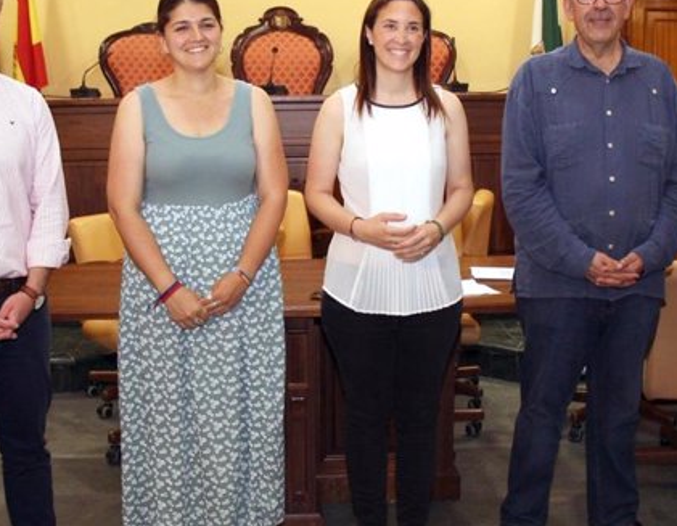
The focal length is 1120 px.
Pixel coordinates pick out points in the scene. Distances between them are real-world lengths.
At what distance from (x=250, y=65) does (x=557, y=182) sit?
4.61 meters

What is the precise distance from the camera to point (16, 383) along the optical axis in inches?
100

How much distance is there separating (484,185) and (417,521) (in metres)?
4.16

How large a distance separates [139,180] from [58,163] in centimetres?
19

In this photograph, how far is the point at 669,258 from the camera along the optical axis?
2771 mm

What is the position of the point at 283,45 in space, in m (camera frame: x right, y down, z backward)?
(-0.35, -1.38, -7.11)

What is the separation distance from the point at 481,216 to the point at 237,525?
6.80ft

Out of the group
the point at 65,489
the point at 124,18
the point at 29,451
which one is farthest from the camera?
the point at 124,18

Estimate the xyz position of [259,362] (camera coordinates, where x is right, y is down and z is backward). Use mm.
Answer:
(-194, 246, -2767)

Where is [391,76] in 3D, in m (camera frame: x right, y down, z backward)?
(0.13, -0.45, -2.69)

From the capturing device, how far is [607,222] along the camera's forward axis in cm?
274

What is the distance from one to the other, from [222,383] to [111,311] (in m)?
0.55

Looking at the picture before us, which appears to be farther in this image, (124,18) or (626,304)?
(124,18)

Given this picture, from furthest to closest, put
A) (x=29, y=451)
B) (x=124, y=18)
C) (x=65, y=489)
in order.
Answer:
1. (x=124, y=18)
2. (x=65, y=489)
3. (x=29, y=451)

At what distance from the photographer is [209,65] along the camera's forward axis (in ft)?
8.69

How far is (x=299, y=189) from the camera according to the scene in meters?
6.57

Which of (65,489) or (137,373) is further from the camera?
(65,489)

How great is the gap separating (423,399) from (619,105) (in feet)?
2.87

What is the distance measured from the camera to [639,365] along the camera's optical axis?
2862 mm

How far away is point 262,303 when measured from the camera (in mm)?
2741

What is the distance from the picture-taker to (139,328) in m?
2.73

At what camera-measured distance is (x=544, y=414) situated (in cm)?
291

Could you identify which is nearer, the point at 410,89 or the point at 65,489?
the point at 410,89
